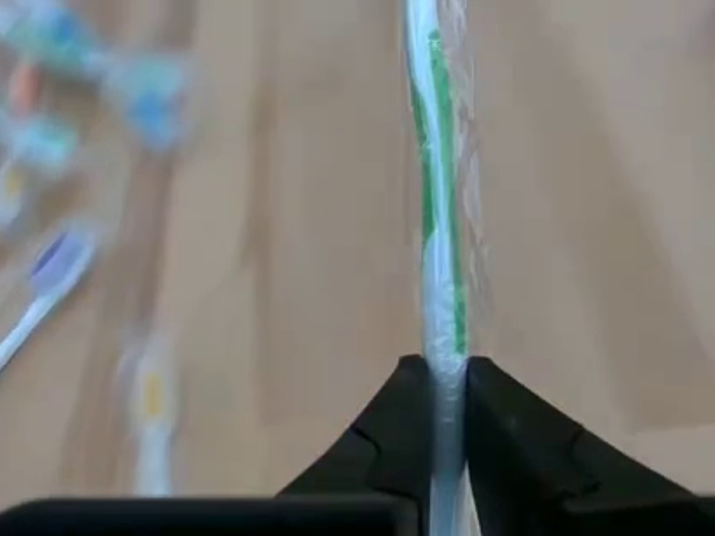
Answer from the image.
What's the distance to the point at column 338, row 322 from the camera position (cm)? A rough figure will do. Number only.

24

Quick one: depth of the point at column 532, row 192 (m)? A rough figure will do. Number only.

0.29

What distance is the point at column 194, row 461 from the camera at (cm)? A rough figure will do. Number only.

21

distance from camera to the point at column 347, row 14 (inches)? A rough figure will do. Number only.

15

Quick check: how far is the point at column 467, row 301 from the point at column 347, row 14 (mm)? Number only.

224

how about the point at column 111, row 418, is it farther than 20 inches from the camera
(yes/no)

No.

